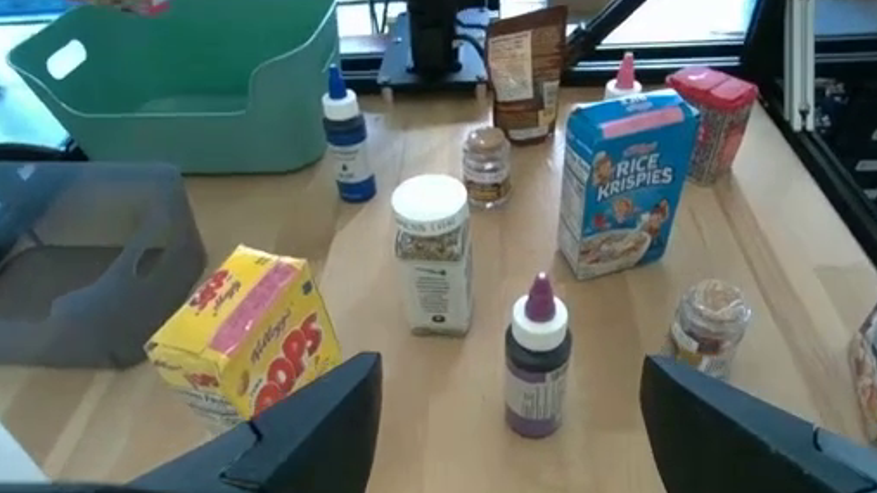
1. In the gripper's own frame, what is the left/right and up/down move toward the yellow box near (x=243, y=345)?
10.6cm left, 5.6cm down.
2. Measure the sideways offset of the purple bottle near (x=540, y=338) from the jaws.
3.0cm right.
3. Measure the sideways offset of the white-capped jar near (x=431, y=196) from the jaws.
2.7cm left.
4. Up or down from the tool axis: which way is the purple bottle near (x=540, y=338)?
Down.
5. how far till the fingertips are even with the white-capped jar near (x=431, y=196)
23.5cm.
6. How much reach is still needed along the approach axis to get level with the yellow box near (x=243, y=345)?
12.7cm.
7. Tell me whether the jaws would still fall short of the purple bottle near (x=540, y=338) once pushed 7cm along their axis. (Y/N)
Y.
